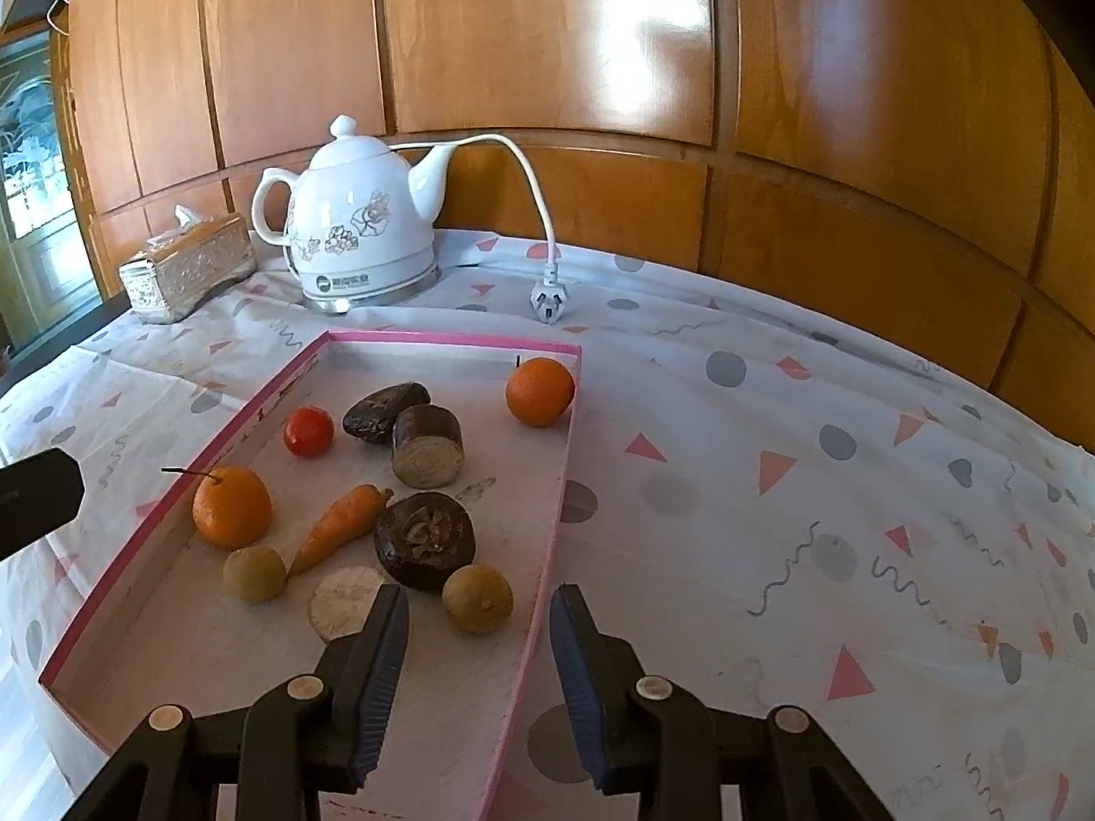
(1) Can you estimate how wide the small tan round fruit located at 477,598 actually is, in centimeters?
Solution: 2.5 centimeters
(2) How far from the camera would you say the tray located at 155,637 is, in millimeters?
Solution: 176 millimeters
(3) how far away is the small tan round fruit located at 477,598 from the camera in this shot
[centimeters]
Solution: 16.7 centimeters
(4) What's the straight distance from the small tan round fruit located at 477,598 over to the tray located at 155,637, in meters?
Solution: 0.155 meters
